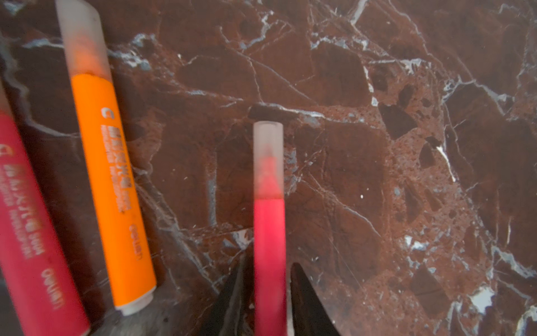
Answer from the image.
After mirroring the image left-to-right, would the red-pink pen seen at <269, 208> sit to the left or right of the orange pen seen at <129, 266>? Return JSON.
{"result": "left"}
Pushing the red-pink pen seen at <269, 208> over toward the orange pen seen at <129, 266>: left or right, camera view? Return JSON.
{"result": "left"}
